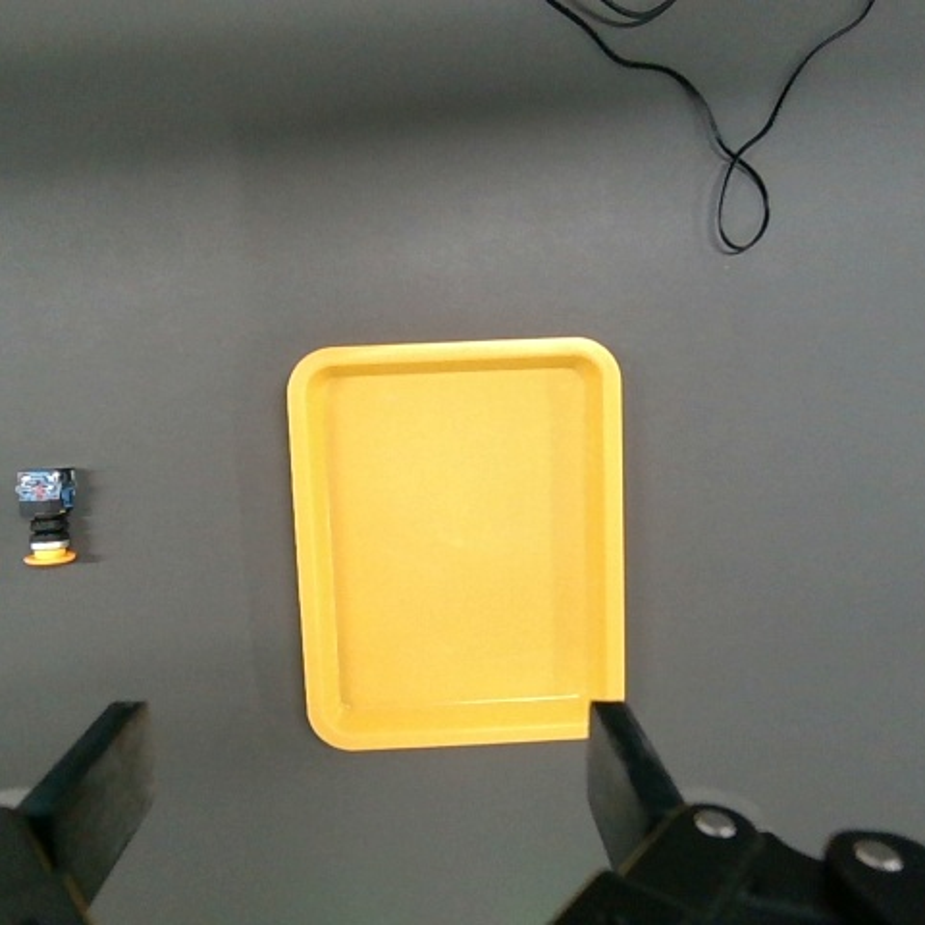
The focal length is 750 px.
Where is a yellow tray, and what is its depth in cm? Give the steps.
Pixel: (457, 467)
Opposite edges: (451, 344), (469, 742)
Apparent span = sqrt((469 - 451)^2 + (742 - 344)^2) = 398 px
True span: about 33.2 cm
Depth = focal length * true span / apparent span = 750 * 33.2 / 398 = 62.6 cm
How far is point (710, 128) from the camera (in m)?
0.596
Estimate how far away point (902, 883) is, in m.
0.090
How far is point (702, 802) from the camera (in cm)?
66.0
